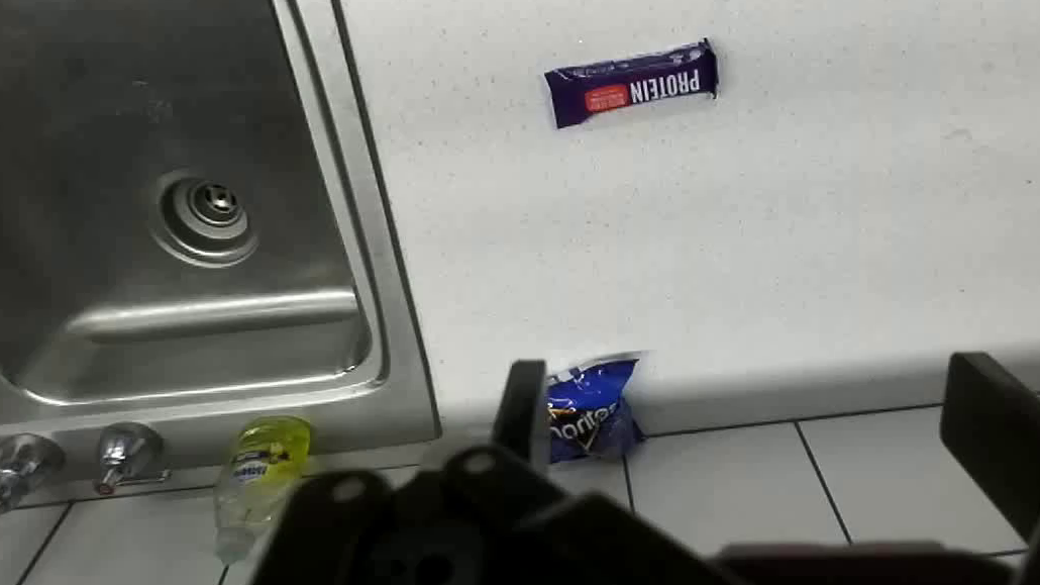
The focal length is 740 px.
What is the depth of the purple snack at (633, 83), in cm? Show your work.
Actual size ≈ 14.0 cm
Endpoints: (551, 100), (718, 66)
Size in the image = √((718 - 551)² + (100 - 66)²) = 170 px
Distance from the camera = focal length × actual size / size in the image = 740 × 14.0 / 170 = 60.9 cm
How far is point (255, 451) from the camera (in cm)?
74.2
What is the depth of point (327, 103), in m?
0.601
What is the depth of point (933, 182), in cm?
70.0
